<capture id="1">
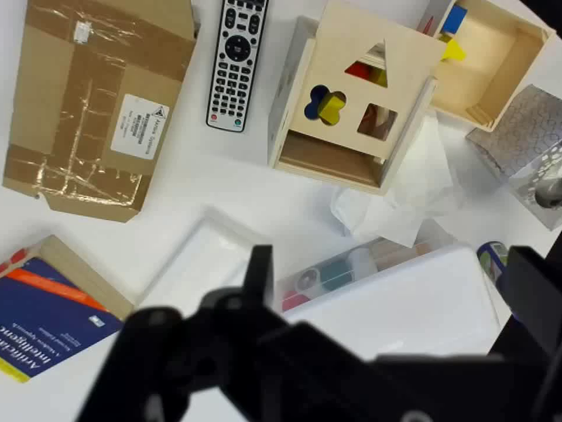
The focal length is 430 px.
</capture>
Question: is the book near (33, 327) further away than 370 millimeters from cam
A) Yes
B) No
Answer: A) Yes

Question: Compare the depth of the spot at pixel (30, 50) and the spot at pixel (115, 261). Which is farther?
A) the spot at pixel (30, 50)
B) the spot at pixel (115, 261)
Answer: B) the spot at pixel (115, 261)

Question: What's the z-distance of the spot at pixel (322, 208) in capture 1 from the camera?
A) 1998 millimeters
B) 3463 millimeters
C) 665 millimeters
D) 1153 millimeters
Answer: C) 665 millimeters

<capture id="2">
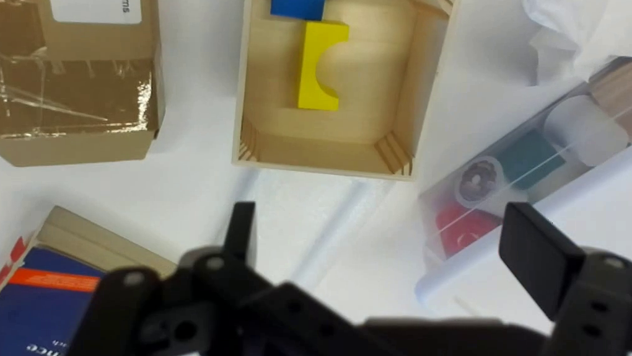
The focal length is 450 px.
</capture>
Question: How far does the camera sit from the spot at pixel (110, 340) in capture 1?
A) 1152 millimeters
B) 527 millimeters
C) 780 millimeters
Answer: C) 780 millimeters

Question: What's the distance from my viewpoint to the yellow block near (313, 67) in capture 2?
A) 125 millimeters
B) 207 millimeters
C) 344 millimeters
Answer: C) 344 millimeters

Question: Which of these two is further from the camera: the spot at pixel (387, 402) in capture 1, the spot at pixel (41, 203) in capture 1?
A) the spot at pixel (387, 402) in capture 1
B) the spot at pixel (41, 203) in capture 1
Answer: B) the spot at pixel (41, 203) in capture 1

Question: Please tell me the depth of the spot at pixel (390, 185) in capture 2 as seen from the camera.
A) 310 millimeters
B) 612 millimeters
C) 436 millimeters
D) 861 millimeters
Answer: C) 436 millimeters

